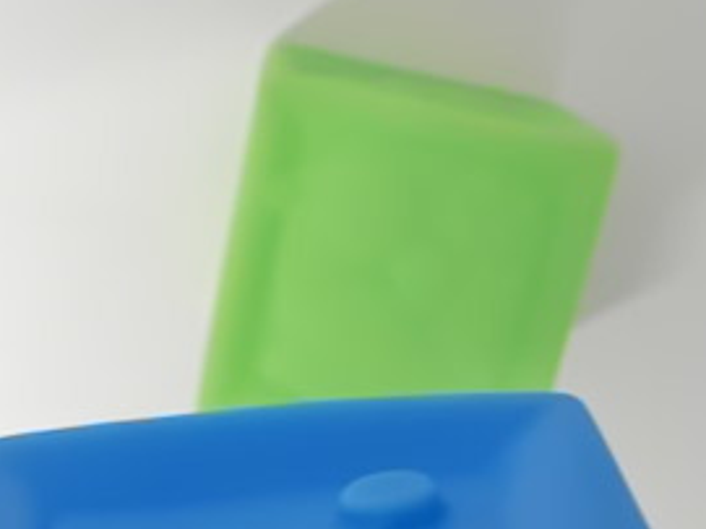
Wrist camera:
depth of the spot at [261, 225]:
198mm.
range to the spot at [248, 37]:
241mm.
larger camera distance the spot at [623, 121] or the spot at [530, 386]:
The spot at [623, 121].
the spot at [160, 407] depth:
255mm.
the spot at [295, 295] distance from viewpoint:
200mm.
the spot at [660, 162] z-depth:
248mm.
